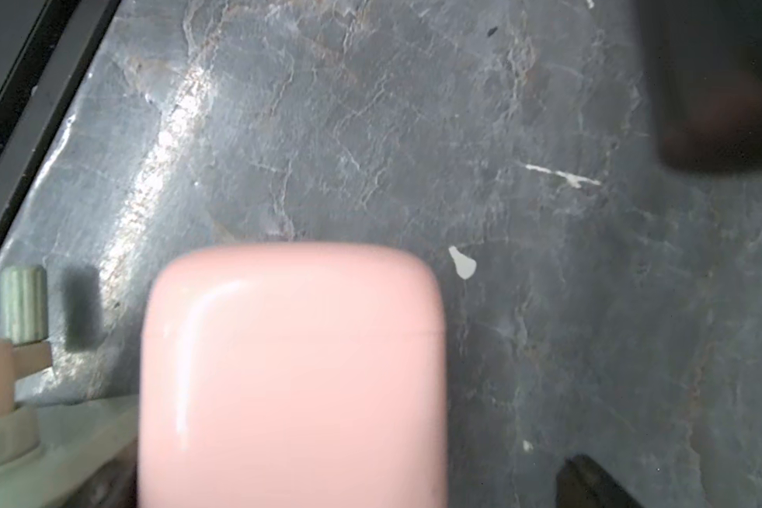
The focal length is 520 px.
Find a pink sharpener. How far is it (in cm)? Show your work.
Location: (295, 368)
Endpoints: (139, 448), (445, 448)
Apparent span = 445 - 139 = 306 px
Actual span ~ 5.0 cm
Depth = focal length * actual span / apparent span = 520 * 5.0 / 306 = 8.5 cm
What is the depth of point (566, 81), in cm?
17.9
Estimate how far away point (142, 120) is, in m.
0.169
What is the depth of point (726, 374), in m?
0.168
